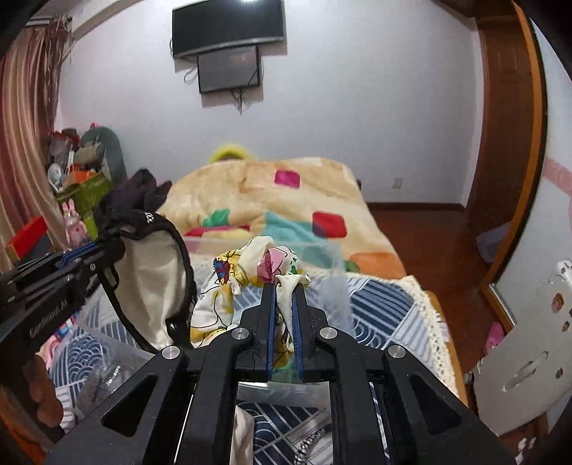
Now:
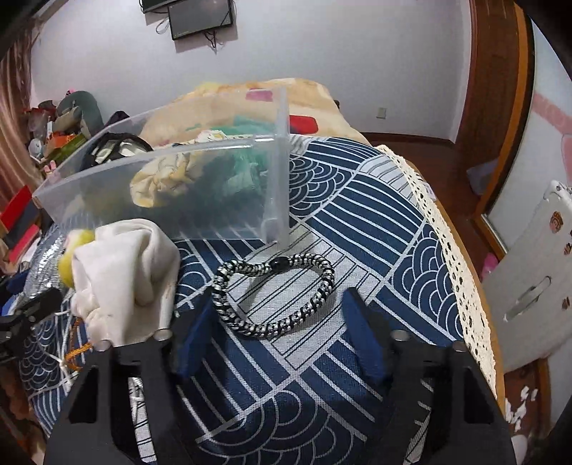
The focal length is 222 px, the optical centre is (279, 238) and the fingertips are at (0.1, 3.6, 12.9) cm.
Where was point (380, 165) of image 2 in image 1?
[410, 326]
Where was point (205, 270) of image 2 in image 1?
[273, 428]
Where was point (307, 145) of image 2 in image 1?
[350, 297]
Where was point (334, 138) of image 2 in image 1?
[372, 283]
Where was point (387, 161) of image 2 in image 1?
[416, 316]
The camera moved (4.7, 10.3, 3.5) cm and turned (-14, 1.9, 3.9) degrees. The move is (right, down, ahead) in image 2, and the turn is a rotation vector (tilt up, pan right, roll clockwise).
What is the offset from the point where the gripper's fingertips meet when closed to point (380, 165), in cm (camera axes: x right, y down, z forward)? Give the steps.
Match in image 1: (410, 326)
Lens distortion: too large to triangulate
Estimated depth: about 18.5 cm
Right of the camera: about 9.4 cm
Down from the camera: about -6.8 cm
From the fingertips = (right, down, depth) - fingertips = (9.4, -6.8, 18.5) - (0.1, 3.6, 12.9) = (9.3, -10.4, 5.6) cm
Between the fingers? no
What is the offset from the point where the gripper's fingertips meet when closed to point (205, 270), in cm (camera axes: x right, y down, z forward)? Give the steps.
Match in image 1: (273, 428)
Lens distortion: too large to triangulate
Estimated depth: about 13.5 cm
Right of the camera: about -4.7 cm
Down from the camera: about 2.1 cm
From the fingertips = (right, down, depth) - fingertips = (-4.7, 2.1, 13.5) - (0.1, 3.6, 12.9) = (-4.8, -1.5, 0.6) cm
Between the fingers? maybe
